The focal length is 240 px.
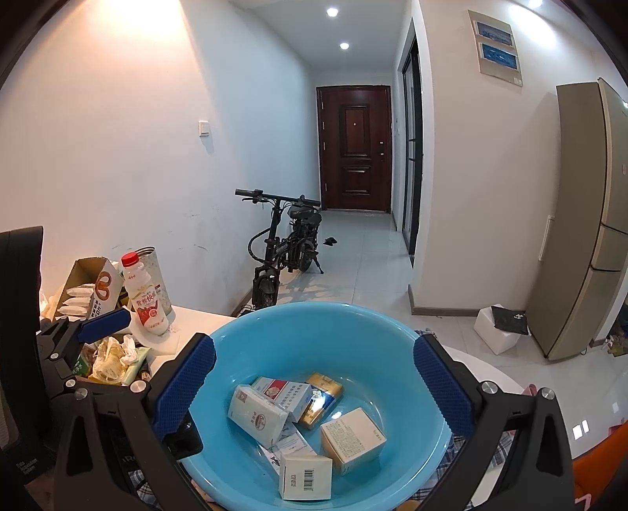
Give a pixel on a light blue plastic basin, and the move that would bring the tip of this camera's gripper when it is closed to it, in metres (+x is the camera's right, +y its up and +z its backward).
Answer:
(314,338), offset (0.000, -0.074, -0.222)

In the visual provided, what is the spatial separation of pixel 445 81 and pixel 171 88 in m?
1.414

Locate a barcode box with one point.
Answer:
[306, 478]

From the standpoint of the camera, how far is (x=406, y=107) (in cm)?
226.4

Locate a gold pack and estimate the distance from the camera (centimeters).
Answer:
(320, 399), 30.2 centimeters

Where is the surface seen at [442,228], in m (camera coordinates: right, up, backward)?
(0.757, 0.216, -1.270)

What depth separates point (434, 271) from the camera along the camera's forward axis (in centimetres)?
140.2

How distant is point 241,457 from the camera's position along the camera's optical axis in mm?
223

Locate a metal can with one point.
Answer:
(155, 271)

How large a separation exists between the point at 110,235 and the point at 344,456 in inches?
38.54

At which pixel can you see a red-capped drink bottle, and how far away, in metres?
[143, 295], 0.402 metres

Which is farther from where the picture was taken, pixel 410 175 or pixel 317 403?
pixel 410 175

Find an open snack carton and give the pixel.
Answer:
(92, 291)

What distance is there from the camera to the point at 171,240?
3.315 ft

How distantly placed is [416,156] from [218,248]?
197.7 cm

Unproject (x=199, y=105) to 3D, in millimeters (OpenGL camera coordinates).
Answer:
(-626, 874, -994)

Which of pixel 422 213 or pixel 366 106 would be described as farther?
pixel 366 106

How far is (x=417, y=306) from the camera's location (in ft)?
5.085

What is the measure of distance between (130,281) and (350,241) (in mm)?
2619

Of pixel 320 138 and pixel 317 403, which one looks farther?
pixel 320 138

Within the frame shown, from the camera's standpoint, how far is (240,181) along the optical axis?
61.48 inches

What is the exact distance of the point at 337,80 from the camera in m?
2.989

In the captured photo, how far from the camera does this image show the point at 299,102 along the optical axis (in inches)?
97.97
